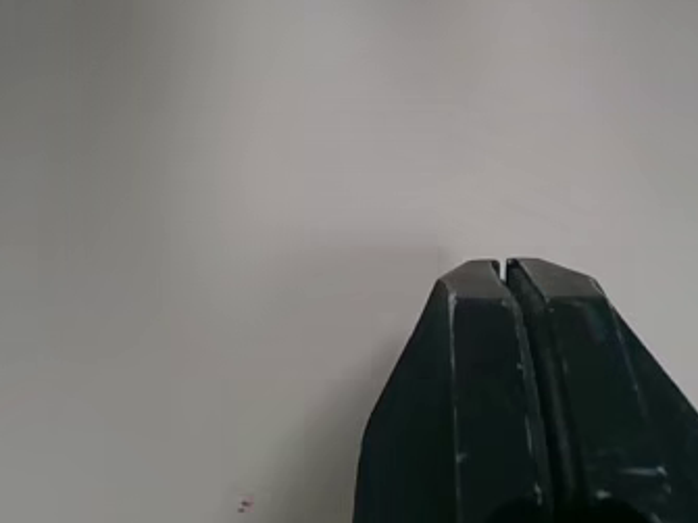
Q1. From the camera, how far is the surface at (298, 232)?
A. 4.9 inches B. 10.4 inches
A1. A

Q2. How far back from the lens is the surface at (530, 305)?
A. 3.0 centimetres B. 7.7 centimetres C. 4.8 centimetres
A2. B

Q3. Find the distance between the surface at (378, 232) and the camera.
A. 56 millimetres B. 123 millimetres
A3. B

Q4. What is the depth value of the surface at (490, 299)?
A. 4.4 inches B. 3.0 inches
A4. B

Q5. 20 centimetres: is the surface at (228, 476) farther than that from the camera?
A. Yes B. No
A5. B

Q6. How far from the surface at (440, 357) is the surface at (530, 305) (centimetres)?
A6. 1.1 centimetres.

